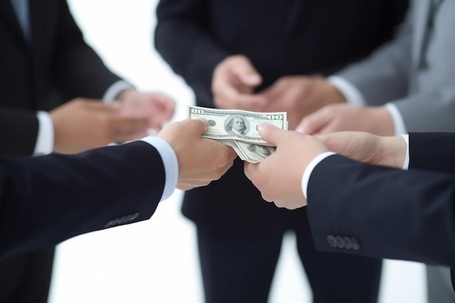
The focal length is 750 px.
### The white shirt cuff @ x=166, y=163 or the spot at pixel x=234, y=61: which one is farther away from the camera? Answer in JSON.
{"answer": "spot at pixel x=234, y=61"}

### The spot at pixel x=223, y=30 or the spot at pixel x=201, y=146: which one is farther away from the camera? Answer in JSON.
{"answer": "spot at pixel x=223, y=30"}

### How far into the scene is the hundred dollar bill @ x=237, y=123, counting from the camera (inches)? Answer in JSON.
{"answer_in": 44.2}

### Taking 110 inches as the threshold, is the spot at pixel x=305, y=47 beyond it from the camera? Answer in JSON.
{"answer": false}

